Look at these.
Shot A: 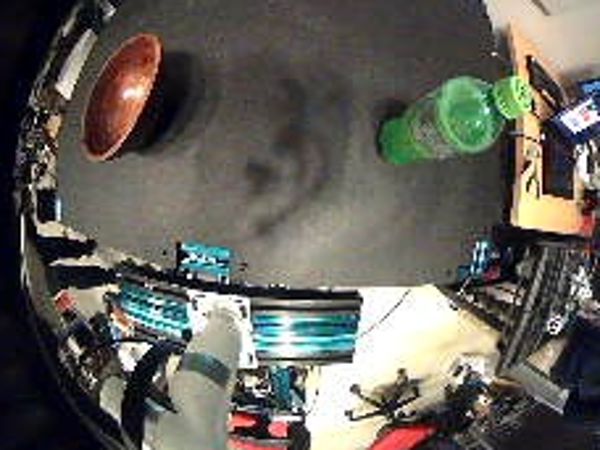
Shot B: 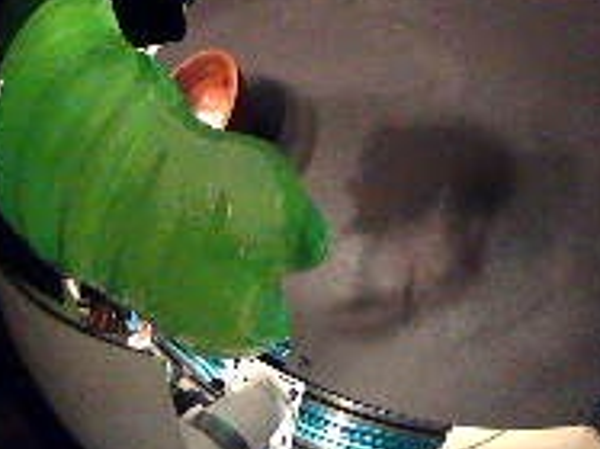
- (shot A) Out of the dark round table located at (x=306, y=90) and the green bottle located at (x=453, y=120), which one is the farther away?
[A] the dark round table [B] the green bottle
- [A]
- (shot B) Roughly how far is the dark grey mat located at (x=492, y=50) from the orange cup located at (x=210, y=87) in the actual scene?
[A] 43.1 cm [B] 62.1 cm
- [A]
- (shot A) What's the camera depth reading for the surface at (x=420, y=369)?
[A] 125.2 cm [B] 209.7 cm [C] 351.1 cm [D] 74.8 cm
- [A]
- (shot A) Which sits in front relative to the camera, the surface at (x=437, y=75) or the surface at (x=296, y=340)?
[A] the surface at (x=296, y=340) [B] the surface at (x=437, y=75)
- [B]
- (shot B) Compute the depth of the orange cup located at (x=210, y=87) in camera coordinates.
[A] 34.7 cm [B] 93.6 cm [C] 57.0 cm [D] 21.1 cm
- [A]
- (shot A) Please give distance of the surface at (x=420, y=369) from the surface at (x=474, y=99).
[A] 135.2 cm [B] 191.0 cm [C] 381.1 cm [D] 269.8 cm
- [B]
